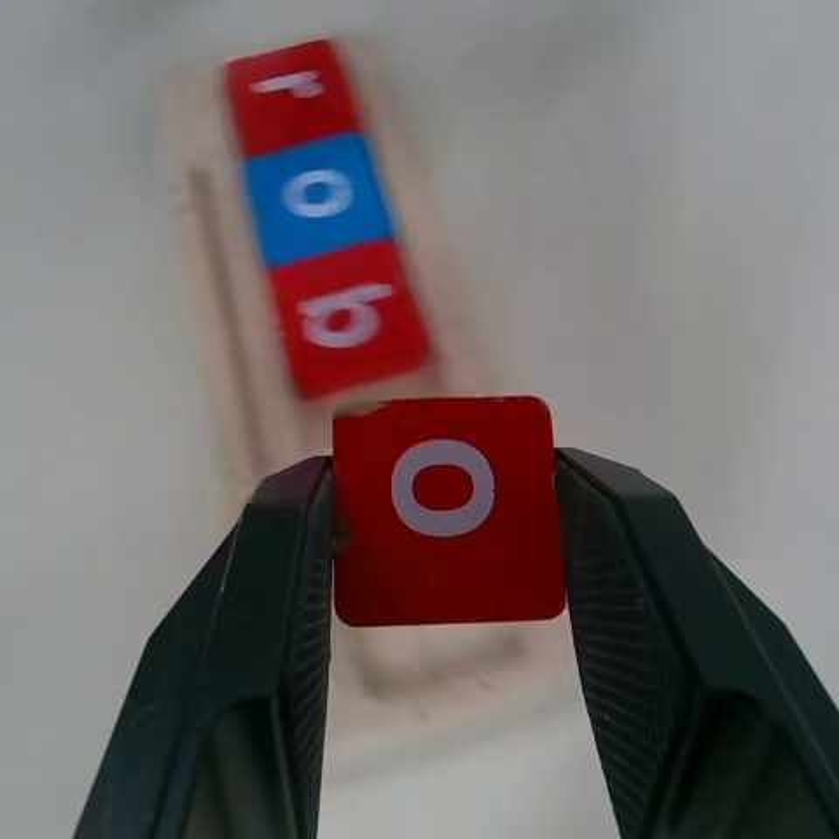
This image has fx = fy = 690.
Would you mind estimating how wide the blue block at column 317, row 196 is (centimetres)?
About 3.2 centimetres across.

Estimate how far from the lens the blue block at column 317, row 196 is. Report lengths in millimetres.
It's 171 millimetres away.

